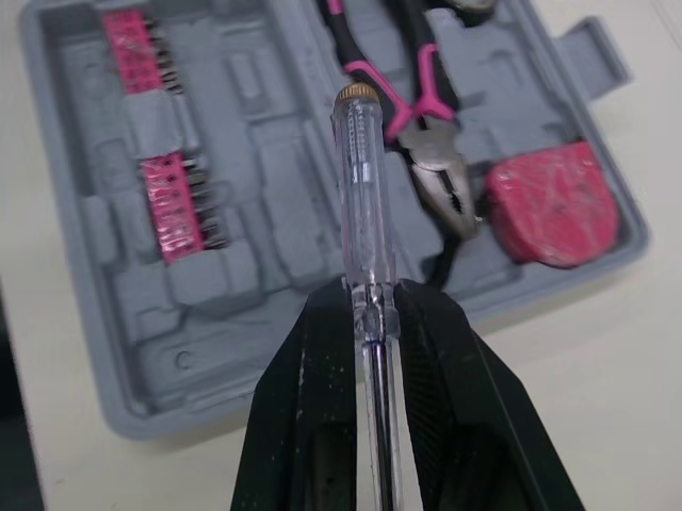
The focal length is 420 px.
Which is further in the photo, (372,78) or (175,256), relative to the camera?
(372,78)

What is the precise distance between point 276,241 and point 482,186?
0.097 metres

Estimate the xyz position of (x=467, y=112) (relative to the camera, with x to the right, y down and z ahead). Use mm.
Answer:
(61, -70, 198)

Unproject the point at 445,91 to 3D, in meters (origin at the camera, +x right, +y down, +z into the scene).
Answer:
(0.050, -0.079, 0.195)

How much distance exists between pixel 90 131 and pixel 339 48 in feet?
0.389

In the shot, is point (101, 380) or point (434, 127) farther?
point (434, 127)

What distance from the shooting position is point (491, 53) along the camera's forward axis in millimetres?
212

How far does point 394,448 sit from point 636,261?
16.1 cm

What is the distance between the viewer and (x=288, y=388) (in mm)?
64

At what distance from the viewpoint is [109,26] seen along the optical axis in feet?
0.621

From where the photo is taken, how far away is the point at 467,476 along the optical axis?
0.200ft

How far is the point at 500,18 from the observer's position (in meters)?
0.218

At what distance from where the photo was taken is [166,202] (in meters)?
0.169

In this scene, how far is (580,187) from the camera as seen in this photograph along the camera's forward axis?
188 millimetres

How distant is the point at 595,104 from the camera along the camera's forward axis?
22.3 centimetres

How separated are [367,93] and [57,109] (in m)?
0.142

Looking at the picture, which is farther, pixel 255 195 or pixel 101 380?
pixel 255 195

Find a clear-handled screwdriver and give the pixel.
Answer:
(360, 202)
